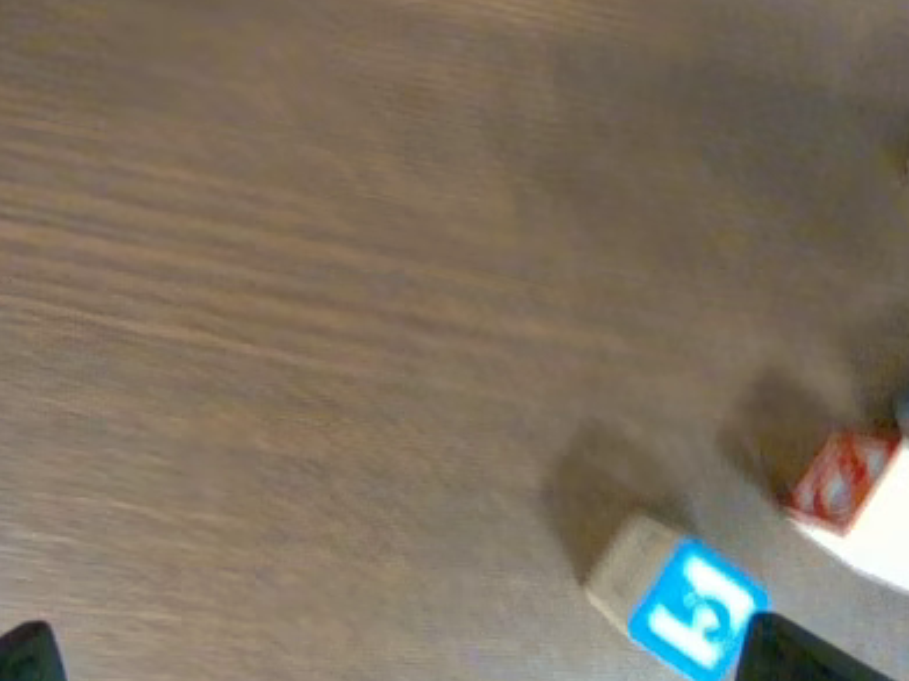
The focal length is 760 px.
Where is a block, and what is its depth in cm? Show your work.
Location: (675, 598)
Opposite edges: (642, 647), (708, 549)
Size in the image = √((708 - 642)² + (647 - 549)²) = 118 px
Actual size ≈ 3.1 cm
Distance from the camera = focal length × actual size / size in the image = 760 × 3.1 / 118 = 20.0 cm
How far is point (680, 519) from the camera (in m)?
0.226
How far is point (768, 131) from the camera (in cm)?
22.3
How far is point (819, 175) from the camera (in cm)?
22.5
